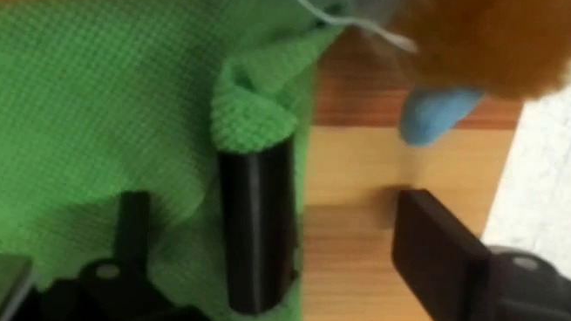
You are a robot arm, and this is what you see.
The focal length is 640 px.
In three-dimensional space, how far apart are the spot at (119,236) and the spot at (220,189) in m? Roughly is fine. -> 0.03
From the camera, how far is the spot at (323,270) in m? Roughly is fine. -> 0.19
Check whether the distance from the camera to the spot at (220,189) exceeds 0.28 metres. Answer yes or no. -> No.
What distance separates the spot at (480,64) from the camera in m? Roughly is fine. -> 0.13
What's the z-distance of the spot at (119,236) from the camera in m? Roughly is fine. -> 0.14
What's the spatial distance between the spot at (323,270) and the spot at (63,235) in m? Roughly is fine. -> 0.07
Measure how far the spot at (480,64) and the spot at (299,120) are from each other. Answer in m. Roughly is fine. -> 0.04
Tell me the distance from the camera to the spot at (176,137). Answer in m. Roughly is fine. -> 0.15
